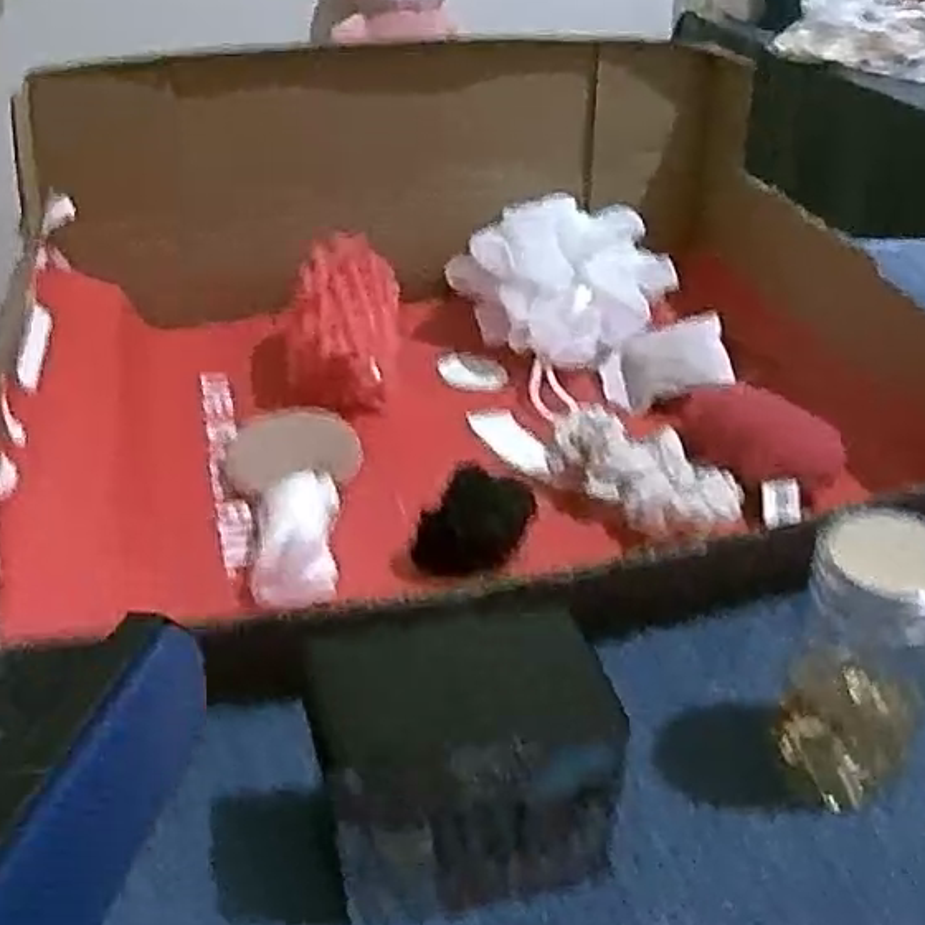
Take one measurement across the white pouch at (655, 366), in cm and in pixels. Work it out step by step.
True size ~ 5.7 cm
Edge pixels: (603, 382), (723, 346)
Size in the image = sqrt((723 - 603)**2 + (382 - 346)**2) = 125 px
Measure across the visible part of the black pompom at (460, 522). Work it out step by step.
True size ~ 3.4 cm
Edge pixels: (423, 510), (523, 544)
Size in the image = sqrt((523 - 423)**2 + (544 - 510)**2) = 106 px
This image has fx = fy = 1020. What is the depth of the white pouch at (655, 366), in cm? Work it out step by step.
Depth = focal length * true size / size in the image = 1020 * 5.7 / 125 = 46.5 cm
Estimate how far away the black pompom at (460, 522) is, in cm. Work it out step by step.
Depth = focal length * true size / size in the image = 1020 * 3.4 / 106 = 32.7 cm
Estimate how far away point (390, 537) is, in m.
0.348
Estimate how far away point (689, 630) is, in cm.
32.5
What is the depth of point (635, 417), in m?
0.441
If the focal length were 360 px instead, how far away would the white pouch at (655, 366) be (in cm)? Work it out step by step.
Depth = focal length * true size / size in the image = 360 * 5.7 / 125 = 16.4 cm
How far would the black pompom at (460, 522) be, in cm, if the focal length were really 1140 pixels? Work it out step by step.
Depth = focal length * true size / size in the image = 1140 * 3.4 / 106 = 36.6 cm
